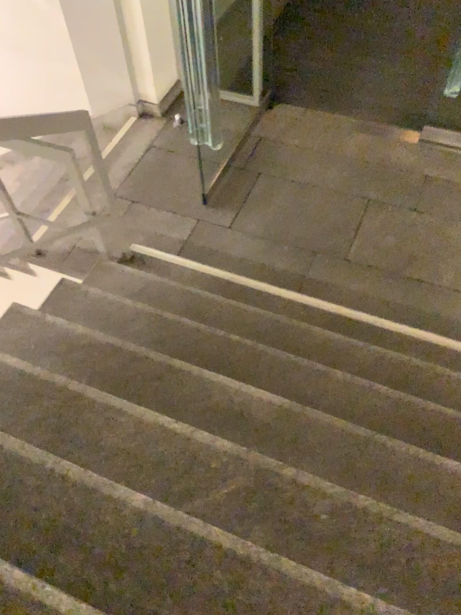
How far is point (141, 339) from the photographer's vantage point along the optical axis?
2.26 metres

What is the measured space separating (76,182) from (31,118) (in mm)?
531

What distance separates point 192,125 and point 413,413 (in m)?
2.44

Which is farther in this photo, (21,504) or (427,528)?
(427,528)

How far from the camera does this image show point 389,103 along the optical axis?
4.11 metres

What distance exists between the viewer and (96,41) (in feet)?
12.0

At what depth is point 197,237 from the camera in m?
3.30

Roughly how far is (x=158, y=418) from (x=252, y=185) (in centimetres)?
226

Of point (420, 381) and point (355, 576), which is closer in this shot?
point (355, 576)

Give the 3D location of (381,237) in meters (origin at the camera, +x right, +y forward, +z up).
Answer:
(0.97, 3.27, 0.40)

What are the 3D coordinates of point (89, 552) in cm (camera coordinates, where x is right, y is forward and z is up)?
(-37, 134, -65)

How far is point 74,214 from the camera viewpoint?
136 inches

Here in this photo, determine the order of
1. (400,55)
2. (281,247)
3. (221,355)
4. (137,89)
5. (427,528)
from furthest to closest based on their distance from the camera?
(400,55), (137,89), (281,247), (221,355), (427,528)

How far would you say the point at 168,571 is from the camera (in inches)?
51.3

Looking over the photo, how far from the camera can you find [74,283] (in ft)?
8.52

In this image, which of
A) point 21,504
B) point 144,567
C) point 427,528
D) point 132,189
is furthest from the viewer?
point 132,189

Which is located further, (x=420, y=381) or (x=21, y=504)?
(x=420, y=381)

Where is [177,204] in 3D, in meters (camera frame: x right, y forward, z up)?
(-0.35, 3.50, 0.66)

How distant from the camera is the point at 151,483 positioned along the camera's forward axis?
5.20 ft

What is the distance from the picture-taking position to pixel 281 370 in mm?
2213

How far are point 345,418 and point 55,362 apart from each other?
1162 mm

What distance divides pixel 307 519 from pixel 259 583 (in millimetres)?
289

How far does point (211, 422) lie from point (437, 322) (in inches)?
62.7
